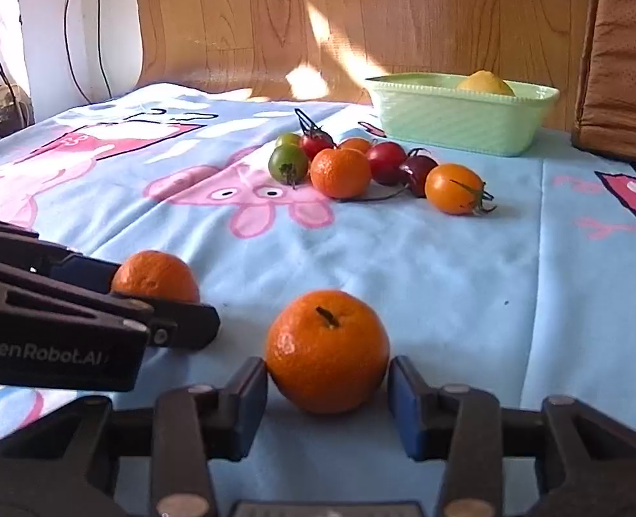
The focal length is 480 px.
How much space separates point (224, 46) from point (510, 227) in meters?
0.581

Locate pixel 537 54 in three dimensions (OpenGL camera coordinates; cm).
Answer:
(26.5, 24.7, -50.7)

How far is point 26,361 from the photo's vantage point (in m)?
0.096

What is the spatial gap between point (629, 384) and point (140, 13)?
0.845 meters

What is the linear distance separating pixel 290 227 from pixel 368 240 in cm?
4.6

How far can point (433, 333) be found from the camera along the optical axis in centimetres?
18.7

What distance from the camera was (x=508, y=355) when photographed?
0.565 ft

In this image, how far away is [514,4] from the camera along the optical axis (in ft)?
1.592

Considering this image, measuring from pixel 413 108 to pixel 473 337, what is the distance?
0.269 meters

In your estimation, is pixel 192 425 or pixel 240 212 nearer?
pixel 192 425

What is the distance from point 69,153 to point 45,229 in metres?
0.194

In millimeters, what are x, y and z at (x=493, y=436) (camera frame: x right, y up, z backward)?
(30, -30, -75)

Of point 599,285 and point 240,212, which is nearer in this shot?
point 599,285

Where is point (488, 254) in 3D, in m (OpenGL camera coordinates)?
(0.086, 0.002, -0.234)

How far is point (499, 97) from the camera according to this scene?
34.6 centimetres

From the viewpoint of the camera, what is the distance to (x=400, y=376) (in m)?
0.119

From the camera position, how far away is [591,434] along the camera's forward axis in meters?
0.074

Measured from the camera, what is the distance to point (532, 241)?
24.5 cm

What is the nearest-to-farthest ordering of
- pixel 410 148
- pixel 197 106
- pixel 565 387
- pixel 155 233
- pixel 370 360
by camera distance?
1. pixel 370 360
2. pixel 565 387
3. pixel 155 233
4. pixel 410 148
5. pixel 197 106

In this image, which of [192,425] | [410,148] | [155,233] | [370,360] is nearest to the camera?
[192,425]

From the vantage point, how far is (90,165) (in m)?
0.407

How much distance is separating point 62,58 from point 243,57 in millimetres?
375

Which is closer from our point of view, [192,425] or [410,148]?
[192,425]
